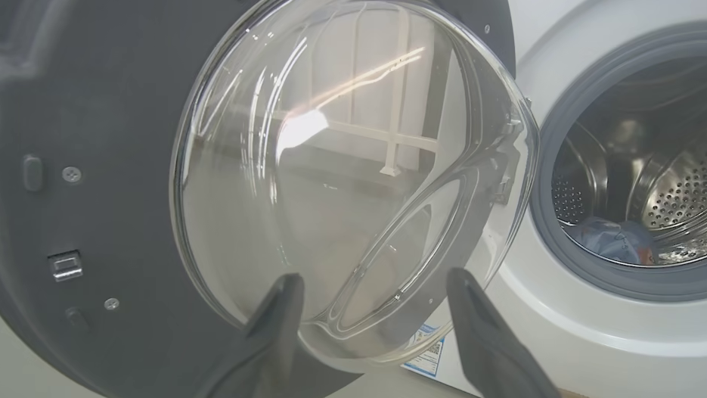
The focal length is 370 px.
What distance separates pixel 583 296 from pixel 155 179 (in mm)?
535

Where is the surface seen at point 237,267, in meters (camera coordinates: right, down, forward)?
(-0.067, 0.040, 0.219)

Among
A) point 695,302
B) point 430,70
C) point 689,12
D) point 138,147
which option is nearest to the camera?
point 138,147

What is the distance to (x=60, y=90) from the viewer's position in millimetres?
154

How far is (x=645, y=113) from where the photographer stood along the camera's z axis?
24.92 inches

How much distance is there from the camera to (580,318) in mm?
495

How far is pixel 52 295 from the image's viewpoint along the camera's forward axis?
17.1 cm

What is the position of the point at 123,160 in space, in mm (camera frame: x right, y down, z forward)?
(-105, -17, 178)

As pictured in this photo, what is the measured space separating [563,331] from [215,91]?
0.537m

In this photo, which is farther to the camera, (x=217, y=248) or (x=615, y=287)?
(x=615, y=287)

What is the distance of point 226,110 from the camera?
0.194 metres

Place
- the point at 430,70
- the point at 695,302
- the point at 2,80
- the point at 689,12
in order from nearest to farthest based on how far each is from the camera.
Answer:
the point at 2,80, the point at 430,70, the point at 689,12, the point at 695,302

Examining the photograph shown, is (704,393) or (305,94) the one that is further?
(704,393)

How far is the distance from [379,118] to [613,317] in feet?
1.548

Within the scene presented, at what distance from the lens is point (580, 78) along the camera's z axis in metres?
0.401

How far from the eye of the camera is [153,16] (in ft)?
0.551

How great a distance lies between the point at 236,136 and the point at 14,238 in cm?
10.0

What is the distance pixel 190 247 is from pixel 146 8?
11.8cm

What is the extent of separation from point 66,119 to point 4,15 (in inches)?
1.77

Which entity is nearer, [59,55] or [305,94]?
[59,55]

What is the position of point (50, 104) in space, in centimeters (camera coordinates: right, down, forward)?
(-12.0, -3.7, 15.3)

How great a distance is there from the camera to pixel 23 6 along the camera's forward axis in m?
0.151

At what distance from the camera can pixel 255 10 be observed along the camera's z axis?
195mm
